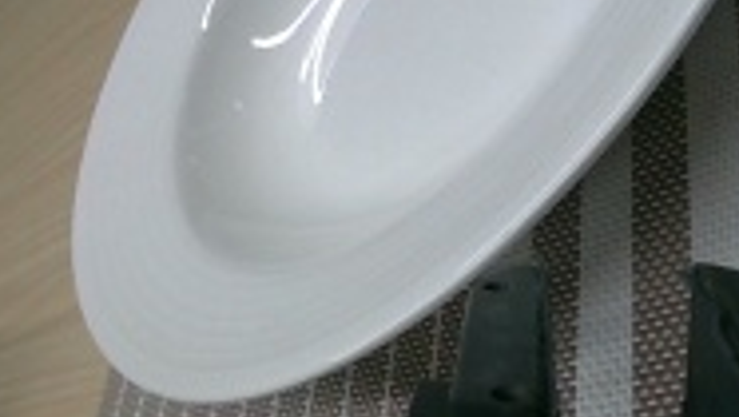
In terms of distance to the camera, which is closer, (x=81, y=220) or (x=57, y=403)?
(x=81, y=220)

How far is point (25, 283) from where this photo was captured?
368 millimetres

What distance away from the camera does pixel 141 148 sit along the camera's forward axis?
9.69 inches

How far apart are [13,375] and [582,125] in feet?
0.902

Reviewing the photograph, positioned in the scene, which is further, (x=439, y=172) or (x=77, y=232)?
(x=77, y=232)

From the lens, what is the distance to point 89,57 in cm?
44.2

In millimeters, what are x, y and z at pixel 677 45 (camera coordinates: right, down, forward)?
(40, -22, 110)

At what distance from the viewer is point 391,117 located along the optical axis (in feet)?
0.704

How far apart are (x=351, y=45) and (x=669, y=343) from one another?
14.1cm

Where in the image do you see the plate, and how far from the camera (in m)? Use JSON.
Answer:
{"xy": [379, 57], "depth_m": 0.231}

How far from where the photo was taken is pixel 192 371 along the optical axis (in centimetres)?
17.0

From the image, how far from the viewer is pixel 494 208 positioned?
0.126 m

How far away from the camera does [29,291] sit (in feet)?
1.188

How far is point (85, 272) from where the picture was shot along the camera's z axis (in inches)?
8.80

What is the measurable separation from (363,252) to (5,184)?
0.333 m

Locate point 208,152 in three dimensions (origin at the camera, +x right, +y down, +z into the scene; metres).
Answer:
(-0.040, -0.014, 0.241)

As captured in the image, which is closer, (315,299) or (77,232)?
(315,299)

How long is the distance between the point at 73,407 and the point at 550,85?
0.206m
